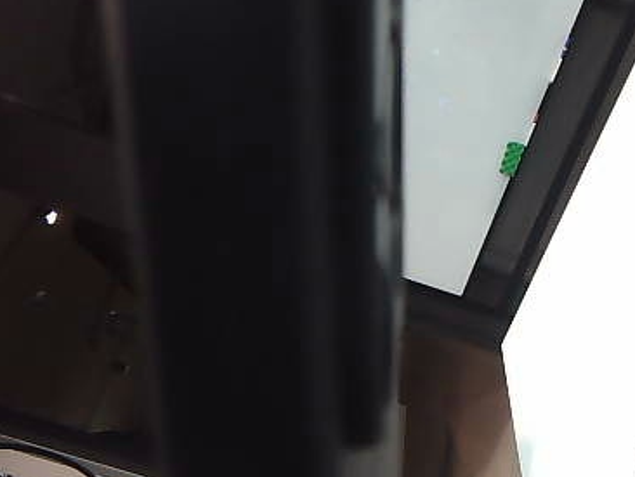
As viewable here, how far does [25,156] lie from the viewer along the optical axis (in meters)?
3.274

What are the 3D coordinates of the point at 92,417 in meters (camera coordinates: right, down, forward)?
(-1.002, 0.809, 3.708)

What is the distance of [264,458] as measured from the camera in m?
0.062

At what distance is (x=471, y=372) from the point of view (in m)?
3.054

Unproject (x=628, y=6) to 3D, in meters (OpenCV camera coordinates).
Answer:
(1.008, -0.757, 2.492)

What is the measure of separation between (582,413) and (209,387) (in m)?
0.555

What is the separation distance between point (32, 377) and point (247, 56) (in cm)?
387.7

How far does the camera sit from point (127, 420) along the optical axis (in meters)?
3.712

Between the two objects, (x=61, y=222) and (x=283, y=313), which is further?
(x=61, y=222)

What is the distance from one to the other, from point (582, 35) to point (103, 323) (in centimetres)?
229.6

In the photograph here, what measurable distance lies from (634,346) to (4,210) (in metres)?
3.222

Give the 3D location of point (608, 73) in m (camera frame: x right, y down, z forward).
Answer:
(0.970, -0.555, 2.568)

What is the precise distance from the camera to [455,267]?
288.0 centimetres

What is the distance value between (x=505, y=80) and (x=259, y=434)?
2694mm

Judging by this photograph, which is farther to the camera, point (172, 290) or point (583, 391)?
point (583, 391)

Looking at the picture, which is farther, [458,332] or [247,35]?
[458,332]

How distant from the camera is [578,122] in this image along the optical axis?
2633mm

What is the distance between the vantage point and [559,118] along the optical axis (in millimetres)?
2637

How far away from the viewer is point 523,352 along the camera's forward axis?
767 millimetres

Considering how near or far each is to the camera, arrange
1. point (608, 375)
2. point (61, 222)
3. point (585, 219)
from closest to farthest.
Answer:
point (608, 375) → point (585, 219) → point (61, 222)

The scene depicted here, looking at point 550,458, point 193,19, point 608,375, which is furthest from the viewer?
point 550,458

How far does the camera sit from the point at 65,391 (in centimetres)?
367.9

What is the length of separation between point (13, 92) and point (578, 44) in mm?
2097
